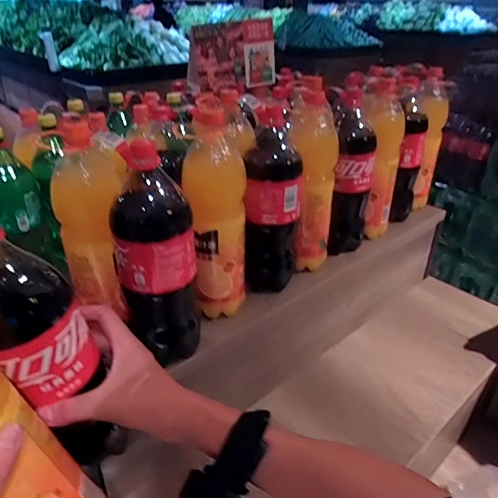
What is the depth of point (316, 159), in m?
0.77
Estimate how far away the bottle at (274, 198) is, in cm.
76.5
